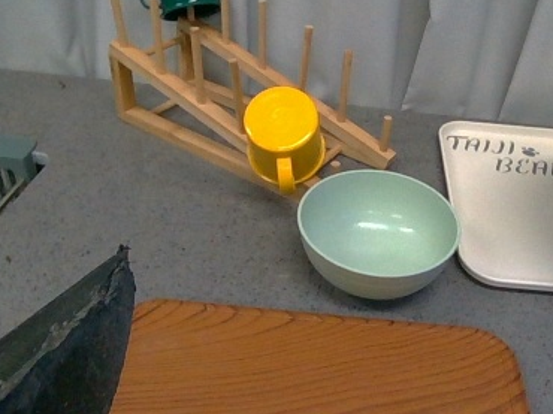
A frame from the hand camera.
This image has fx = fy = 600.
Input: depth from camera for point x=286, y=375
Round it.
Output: approx. 43cm
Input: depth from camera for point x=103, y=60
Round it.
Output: approx. 81cm
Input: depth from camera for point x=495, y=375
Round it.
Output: approx. 43cm
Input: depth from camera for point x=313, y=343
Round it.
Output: approx. 45cm
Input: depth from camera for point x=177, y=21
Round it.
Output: approx. 72cm
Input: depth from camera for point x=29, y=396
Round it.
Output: approx. 7cm
